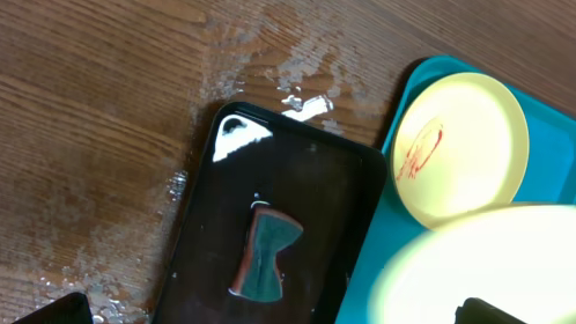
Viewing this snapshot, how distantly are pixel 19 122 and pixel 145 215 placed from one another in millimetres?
137

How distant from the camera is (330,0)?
39.7 cm

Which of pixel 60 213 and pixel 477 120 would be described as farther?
pixel 477 120

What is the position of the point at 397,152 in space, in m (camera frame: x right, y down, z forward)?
(0.123, -0.011, 0.431)

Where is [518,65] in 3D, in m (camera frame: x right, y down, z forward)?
(0.284, -0.118, 0.477)

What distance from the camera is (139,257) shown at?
36.6cm

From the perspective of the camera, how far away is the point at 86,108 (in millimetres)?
339

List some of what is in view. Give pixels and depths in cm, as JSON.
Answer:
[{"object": "small teal-and-red sponge", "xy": [267, 250], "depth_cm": 40.1}, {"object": "black tray", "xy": [193, 309], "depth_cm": 38.4}]

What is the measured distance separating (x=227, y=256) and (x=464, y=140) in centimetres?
31.1

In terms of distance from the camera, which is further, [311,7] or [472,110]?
[472,110]

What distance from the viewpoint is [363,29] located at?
1.349 ft

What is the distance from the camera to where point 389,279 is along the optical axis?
1.489 ft

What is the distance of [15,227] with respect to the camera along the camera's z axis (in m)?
0.330

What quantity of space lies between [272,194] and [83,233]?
7.40 inches

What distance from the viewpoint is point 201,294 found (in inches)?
15.17

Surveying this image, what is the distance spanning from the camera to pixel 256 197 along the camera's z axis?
0.392 metres

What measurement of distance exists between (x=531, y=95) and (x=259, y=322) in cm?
43.6

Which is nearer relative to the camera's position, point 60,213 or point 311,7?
point 60,213
